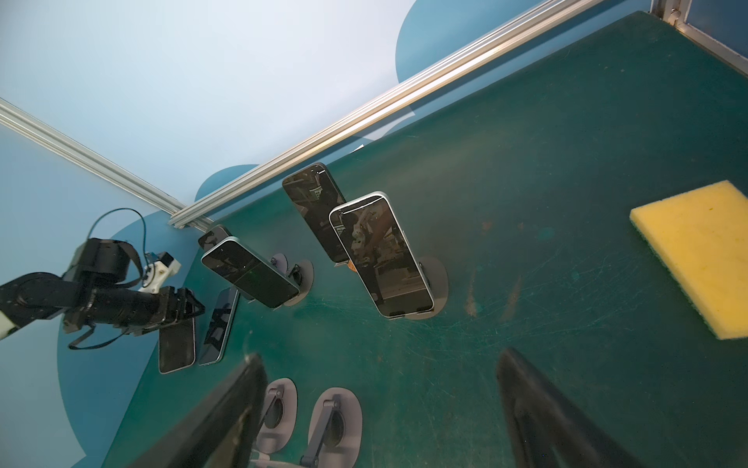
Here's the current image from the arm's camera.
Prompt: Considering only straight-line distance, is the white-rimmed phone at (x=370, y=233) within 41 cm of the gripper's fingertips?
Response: Yes.

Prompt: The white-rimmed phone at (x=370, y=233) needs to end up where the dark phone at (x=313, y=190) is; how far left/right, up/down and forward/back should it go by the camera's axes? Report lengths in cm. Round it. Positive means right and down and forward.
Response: (-8, -5, 7)

